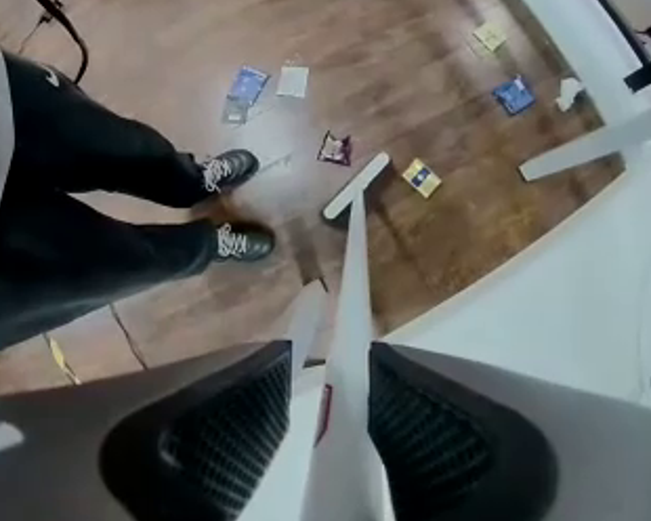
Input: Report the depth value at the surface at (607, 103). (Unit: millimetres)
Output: Close to 755 millimetres.
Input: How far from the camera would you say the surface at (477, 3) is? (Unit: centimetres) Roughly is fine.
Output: 79 centimetres or so.
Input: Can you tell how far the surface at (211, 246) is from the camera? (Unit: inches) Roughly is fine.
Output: Roughly 31 inches.
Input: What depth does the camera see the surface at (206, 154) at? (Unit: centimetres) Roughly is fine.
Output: Roughly 91 centimetres.
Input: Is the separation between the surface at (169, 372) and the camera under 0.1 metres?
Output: yes
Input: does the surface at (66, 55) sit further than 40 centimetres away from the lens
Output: yes
